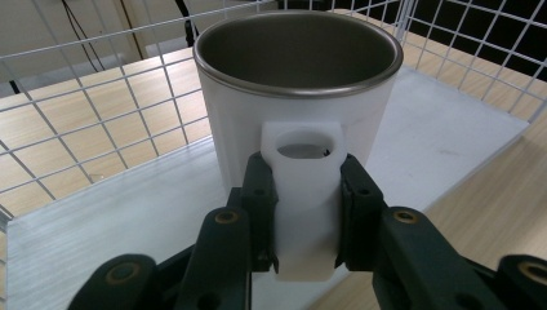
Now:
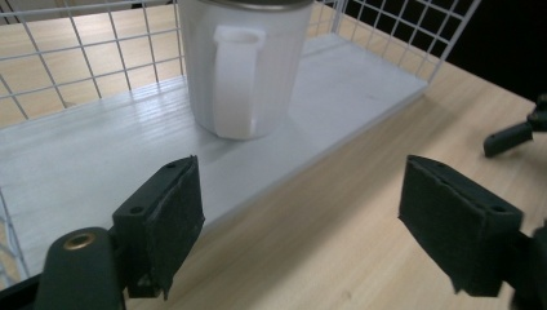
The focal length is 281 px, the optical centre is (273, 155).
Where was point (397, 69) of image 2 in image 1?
[482, 104]
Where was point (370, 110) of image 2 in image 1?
[449, 174]
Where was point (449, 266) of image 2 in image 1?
on the gripper
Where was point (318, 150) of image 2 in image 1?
hidden
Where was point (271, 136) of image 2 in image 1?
hidden
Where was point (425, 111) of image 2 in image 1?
[528, 164]
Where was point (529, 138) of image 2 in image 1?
out of view
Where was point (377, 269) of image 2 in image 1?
out of view
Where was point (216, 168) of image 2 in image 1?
hidden
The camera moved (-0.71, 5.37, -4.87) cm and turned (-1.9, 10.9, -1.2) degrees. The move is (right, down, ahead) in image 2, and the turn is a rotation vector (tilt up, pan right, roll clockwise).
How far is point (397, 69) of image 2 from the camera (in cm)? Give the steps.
Same point in image 1: (482, 104)
Lens distortion: small
Corrected for the turn = (482, 104) rotated by (1.9, -10.9, 1.2) degrees = (410, 104)
Shift in y = 104 - 69 = 35 px
Pixels from centre = 104 - 155 = -51 px
Depth = (focal length * move down - pixels from centre * move ahead) / shift = (281 * 5.37 - (-51) * (-4.87)) / 35 = (1508.97 - 248.37) / 35 = 1260.6 / 35 = 36.0 cm
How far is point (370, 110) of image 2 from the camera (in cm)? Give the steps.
Same point in image 1: (449, 174)
Lens distortion: small
Corrected for the turn = (449, 174) rotated by (1.9, -10.9, 1.2) degrees = (381, 166)
Shift in y = 166 - 110 = 56 px
Pixels from centre = 166 - 155 = 11 px
Depth = (focal length * move down - pixels from centre * move ahead) / shift = (281 * 5.37 - 11 * (-4.87)) / 56 = (1508.97 - (-53.57)) / 56 = 1562.54 / 56 = 27.9 cm
